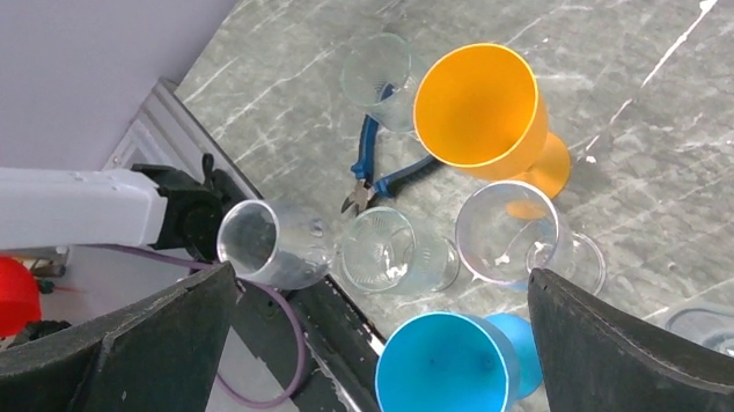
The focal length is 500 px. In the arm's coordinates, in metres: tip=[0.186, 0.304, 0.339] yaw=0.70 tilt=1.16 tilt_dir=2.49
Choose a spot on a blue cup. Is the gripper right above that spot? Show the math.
Blue cup: pixel (459, 361)
Going straight down, the gripper lands at: (567, 313)
Offset right in the picture: about -0.070 m
Offset up in the picture: about -0.037 m
Picture right, in the arm's axes = (cos(yaw), sin(yaw)) = (cos(0.70), sin(0.70)) = (0.765, 0.644)
Picture up, in the arm's axes = (-sin(yaw), cos(yaw)) = (-0.644, 0.765)
Move = offset right * picture right + offset up * picture up = -0.070 * (0.765, 0.644) + (-0.037) * (-0.644, 0.765) = (-0.030, -0.073) m
New position = tip + move = (0.186, 0.304) + (-0.030, -0.073) = (0.156, 0.231) m
Distance to move = sqrt((-0.030)^2 + (-0.073)^2) = 0.079 m
Lined up (within 0.02 m)? 0.079 >= 0.02, so no
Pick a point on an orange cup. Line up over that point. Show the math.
Orange cup: pixel (479, 107)
Going straight down, the gripper lands at: (567, 313)
Offset right in the picture: about -0.034 m
Offset up in the picture: about 0.151 m
Picture right, in the arm's axes = (cos(yaw), sin(yaw)) = (cos(0.70), sin(0.70)) = (0.765, 0.644)
Picture up, in the arm's axes = (-sin(yaw), cos(yaw)) = (-0.644, 0.765)
Move = offset right * picture right + offset up * picture up = -0.034 * (0.765, 0.644) + 0.151 * (-0.644, 0.765) = (-0.123, 0.094) m
New position = tip + move = (0.186, 0.304) + (-0.123, 0.094) = (0.063, 0.398) m
Distance to move = sqrt((-0.123)^2 + 0.094^2) = 0.155 m
Lined up before the move (within 0.02 m)? 0.155 >= 0.02, so no
